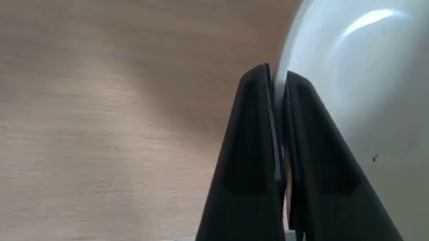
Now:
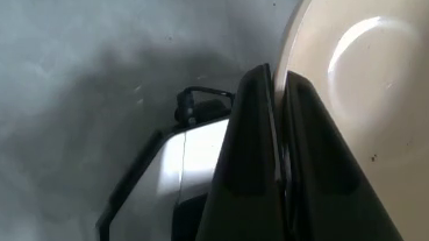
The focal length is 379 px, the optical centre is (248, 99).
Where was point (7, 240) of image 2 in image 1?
out of view
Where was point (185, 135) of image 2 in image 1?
out of view
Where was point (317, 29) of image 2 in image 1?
moved
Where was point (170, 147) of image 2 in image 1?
out of view
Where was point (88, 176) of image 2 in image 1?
out of view
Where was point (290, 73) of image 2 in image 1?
on the gripper
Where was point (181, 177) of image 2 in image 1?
out of view
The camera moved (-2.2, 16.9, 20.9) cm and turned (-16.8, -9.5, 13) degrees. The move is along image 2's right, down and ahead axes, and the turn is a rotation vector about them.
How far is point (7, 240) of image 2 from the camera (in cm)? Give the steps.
Same point in image 1: out of view, so can't triangulate
Depth ≈ 67.0 cm
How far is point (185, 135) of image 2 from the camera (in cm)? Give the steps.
Same point in image 1: out of view, so can't triangulate
Depth ≈ 52.8 cm
